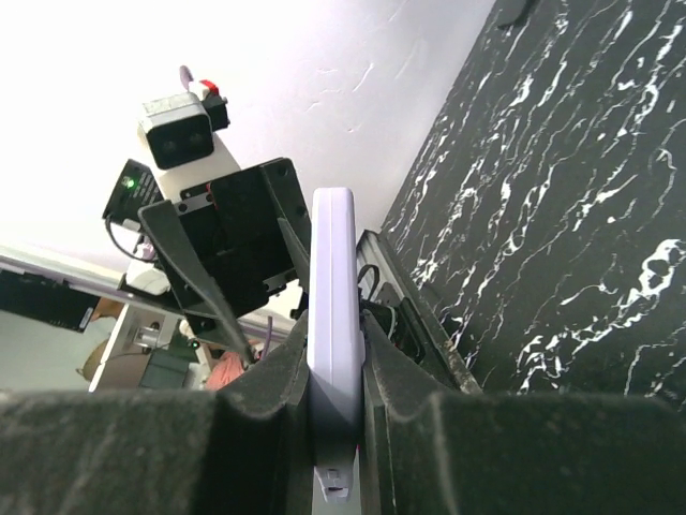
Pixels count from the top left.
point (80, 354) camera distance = 2998 millimeters.
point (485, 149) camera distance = 560 millimeters.
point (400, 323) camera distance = 611 millimeters.
